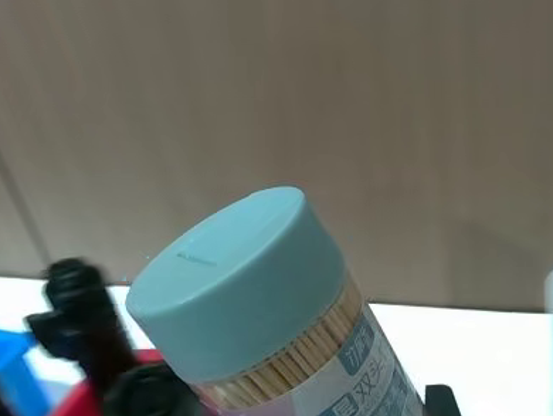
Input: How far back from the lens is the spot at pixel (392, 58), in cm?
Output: 41 cm
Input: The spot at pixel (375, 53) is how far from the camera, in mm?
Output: 409 mm
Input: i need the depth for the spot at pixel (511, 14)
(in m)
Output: 0.36 m
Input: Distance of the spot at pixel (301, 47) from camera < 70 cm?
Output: yes
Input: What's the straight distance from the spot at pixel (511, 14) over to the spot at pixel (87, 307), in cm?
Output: 33 cm
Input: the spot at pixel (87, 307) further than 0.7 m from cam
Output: no
